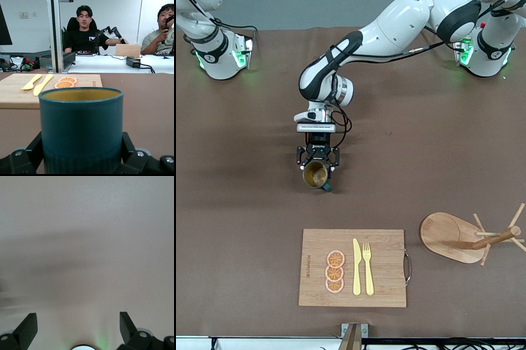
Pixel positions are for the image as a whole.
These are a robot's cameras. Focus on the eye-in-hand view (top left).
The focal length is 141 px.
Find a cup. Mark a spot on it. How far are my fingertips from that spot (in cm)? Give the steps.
Where the fingertips would meet: pixel (83, 141), depth ≈ 16.4 cm
Cup: pixel (80, 123), depth ≈ 9.6 cm
Forward = object depth - fingertip depth = 9.6 - 16.4 = -6.8 cm
Right of the fingertips ≈ 0.2 cm
Down from the fingertips ≈ -3.8 cm
Distance = sqrt(forward^2 + right^2 + down^2) = sqrt((-6.8)^2 + 0.2^2 + (-3.8)^2) = 7.8 cm
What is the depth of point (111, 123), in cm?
10.6
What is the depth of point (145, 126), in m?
0.258
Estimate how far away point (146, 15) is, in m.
2.373
